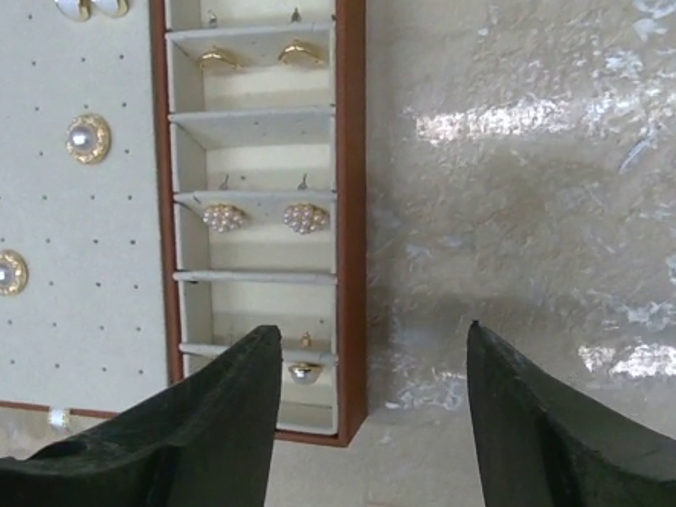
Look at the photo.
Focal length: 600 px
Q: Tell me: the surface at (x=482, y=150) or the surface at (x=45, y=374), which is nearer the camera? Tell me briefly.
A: The surface at (x=482, y=150).
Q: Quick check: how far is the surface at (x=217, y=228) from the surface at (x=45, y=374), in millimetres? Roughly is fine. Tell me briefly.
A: About 83mm apart.
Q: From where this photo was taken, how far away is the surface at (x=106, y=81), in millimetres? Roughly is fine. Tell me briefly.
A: Close to 195mm.
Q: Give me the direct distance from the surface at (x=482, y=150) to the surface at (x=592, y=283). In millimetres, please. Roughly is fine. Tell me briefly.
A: Around 53mm.
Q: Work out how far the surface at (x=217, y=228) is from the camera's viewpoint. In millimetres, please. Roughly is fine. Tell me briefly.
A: 197mm, roughly.
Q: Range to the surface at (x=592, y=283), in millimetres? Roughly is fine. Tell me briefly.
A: Approximately 180mm.
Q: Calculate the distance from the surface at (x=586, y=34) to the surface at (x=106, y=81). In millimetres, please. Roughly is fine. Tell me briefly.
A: I get 148mm.
